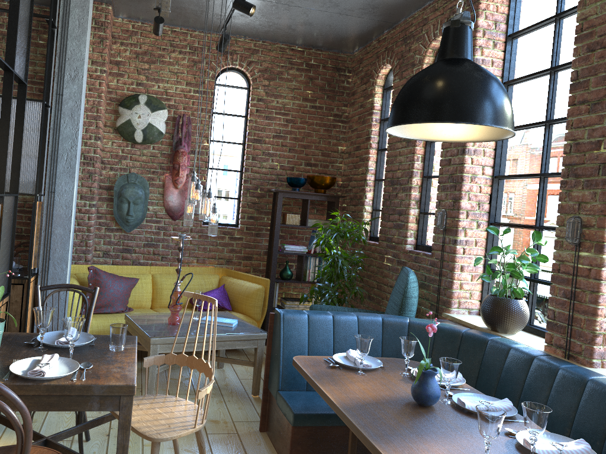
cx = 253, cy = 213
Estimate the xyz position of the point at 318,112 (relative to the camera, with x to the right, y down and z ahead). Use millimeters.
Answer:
(734, -1152, 5947)

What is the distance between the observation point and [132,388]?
209cm

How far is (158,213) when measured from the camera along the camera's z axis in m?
5.61

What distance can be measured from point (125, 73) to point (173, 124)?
72 cm

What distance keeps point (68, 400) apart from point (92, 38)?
398cm

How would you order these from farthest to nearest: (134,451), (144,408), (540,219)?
(540,219)
(134,451)
(144,408)

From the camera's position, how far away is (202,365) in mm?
2660

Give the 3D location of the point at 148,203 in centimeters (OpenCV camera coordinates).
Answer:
(-112, -11, 558)

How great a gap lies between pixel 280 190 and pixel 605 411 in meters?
3.62

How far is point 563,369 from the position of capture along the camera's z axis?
8.39 ft

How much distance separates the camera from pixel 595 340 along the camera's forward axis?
259cm

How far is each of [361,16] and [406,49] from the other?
0.54 meters

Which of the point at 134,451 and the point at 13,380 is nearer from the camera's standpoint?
the point at 13,380

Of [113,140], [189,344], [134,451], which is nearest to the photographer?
[134,451]

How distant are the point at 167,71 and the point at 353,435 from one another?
421 cm

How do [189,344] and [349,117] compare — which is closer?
[189,344]

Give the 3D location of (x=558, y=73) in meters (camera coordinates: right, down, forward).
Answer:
(1.95, -0.90, 3.33)

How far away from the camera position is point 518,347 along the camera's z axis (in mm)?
2897

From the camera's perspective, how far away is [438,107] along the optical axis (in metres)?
2.02

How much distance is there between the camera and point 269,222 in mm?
5875

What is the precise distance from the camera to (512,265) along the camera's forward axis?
3.31m

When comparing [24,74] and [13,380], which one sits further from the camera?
[24,74]

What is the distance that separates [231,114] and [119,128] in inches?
48.7
